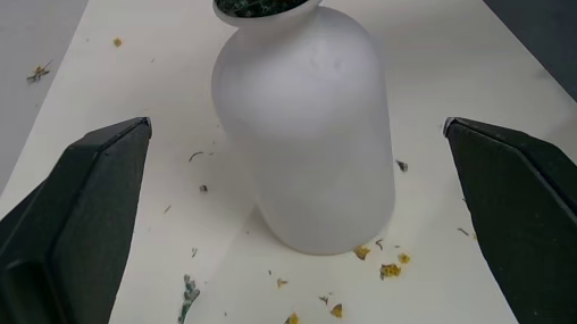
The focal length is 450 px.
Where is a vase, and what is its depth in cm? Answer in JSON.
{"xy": [300, 98], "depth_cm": 16.5}
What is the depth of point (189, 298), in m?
0.230
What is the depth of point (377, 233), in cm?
22.7
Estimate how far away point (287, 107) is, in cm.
16.6
